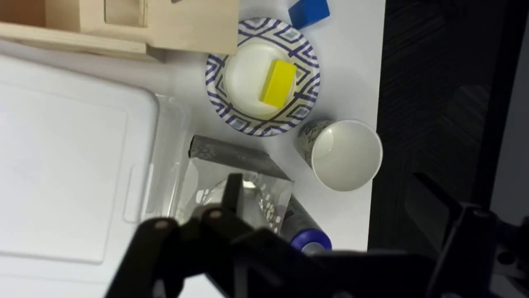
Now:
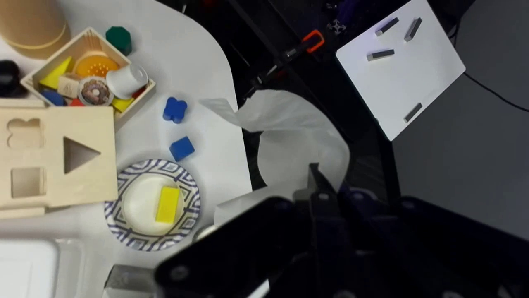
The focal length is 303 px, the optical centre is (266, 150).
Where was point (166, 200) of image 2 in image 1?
[279, 77]
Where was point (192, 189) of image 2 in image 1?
[312, 70]
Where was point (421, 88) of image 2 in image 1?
out of view
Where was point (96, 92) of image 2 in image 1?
out of view
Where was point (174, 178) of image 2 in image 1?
[290, 51]
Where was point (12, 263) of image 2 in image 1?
[105, 112]
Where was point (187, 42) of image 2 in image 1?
out of view
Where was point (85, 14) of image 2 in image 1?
out of view
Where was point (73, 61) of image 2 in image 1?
out of view
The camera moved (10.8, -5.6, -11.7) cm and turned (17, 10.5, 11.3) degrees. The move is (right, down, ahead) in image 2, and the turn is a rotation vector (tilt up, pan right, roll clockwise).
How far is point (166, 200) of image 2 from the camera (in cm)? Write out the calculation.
In image 1: (279, 77)
Lens distortion: small
With the camera's turn undone = (279, 77) rotated by (-17, -10.5, -11.3) degrees = (218, 172)
Parallax in x = 218 − 166 = 52 px
Pixels from centre = 218 − 266 = -48 px
Depth = (focal length × move right − pixels from centre × move ahead) / parallax = (303 × 10.8 − (-48) × (-11.7)) / 52 = (3272.4 − 561.6) / 52 = 2710.8 / 52 = 52.1 cm
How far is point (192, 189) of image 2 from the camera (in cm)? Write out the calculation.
In image 1: (312, 70)
Lens distortion: small
With the camera's turn undone = (312, 70) rotated by (-17, -10.5, -11.3) degrees = (248, 160)
Parallax in x = 248 − 192 = 56 px
Pixels from centre = 248 − 266 = -18 px
Depth = (focal length × move right − pixels from centre × move ahead) / parallax = (303 × 10.8 − (-18) × (-11.7)) / 56 = (3272.4 − 210.6) / 56 = 3061.8 / 56 = 54.7 cm
